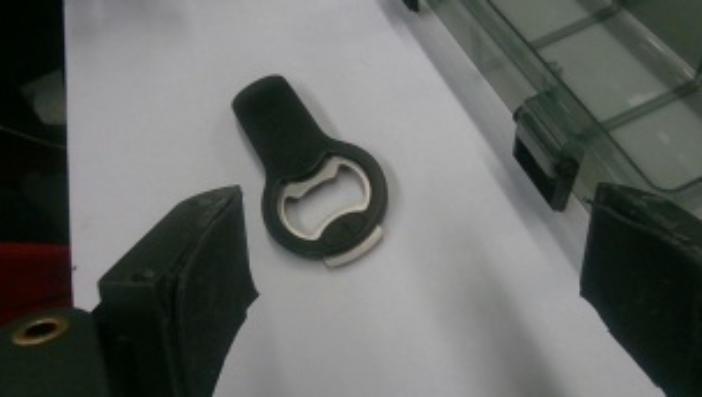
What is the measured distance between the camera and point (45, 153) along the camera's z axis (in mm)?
405

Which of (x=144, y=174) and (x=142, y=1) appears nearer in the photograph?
(x=144, y=174)

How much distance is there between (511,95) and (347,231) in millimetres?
76

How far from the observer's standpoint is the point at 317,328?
6.22 inches

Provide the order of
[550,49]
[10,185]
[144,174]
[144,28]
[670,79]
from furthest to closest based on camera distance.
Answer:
[10,185], [144,28], [144,174], [550,49], [670,79]

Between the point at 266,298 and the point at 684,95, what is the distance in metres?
0.161

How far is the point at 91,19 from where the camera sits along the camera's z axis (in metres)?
0.307

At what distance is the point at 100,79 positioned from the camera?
27.2 centimetres

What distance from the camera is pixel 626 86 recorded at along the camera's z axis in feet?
0.585

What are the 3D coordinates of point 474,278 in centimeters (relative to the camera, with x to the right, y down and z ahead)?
(3.9, 2.5, 15.5)

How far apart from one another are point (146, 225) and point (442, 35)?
0.477ft

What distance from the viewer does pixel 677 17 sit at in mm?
174

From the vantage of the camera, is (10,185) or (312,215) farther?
(10,185)

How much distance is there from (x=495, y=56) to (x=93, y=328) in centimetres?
15.5

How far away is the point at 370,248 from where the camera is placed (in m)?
0.170

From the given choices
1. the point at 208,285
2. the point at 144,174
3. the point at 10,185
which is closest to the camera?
the point at 208,285

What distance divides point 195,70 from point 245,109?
0.058 m

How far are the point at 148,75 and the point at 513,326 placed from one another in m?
0.215

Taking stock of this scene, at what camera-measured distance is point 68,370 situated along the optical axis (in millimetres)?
63

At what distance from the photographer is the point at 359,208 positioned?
0.175 m

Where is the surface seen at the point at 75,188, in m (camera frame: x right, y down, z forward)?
(-0.121, -0.004, 0.229)

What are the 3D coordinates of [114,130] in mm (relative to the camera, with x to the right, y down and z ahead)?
(-111, -32, 244)
